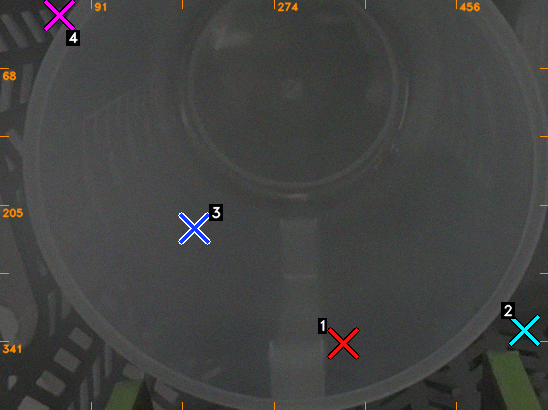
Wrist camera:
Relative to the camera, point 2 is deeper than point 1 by 0.086 m.
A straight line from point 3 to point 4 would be 0.096 m long.
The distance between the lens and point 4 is 0.197 m.
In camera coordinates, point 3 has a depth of 0.171 m.
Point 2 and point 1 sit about 0.121 m from each other.
